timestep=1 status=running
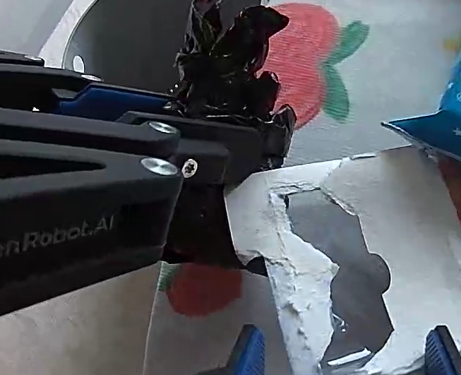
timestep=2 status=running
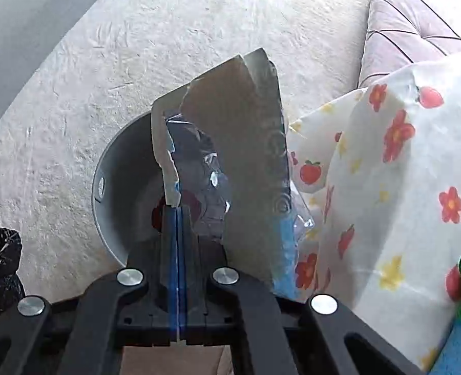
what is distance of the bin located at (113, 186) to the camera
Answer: about 42.1 cm
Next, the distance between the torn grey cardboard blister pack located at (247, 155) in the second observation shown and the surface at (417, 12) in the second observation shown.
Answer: about 97.8 cm
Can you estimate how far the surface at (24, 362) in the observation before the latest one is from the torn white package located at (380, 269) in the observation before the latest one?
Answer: about 72.2 cm
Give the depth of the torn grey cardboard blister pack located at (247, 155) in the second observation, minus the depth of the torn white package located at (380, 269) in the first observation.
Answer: -3.7 cm
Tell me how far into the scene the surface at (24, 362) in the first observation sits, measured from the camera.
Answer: about 65.3 cm
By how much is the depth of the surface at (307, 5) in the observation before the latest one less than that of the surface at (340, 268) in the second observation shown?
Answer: 7.0 cm
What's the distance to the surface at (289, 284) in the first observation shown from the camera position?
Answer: about 12.5 cm
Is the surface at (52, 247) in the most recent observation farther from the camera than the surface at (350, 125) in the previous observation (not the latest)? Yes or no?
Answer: yes
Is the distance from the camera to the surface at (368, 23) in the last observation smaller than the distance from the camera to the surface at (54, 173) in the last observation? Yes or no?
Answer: no
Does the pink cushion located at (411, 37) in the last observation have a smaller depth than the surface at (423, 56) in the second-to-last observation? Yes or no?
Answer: no
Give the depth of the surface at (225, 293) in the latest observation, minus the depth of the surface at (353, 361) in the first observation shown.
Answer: -3.4 cm
